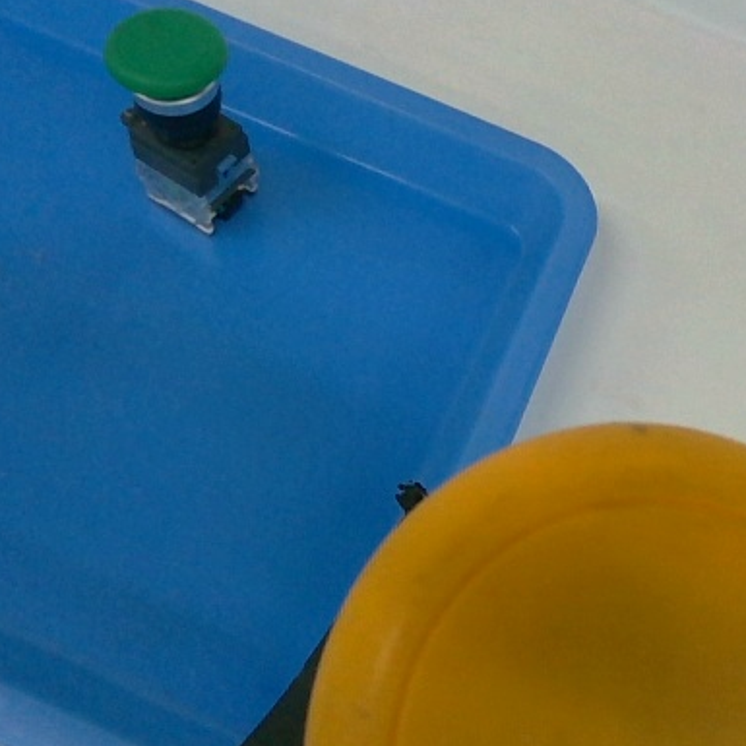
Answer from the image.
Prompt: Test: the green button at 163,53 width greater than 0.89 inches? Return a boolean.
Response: True

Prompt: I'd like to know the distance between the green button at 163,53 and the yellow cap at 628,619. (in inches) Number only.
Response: 9.4

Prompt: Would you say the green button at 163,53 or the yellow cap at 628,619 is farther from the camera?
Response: green button

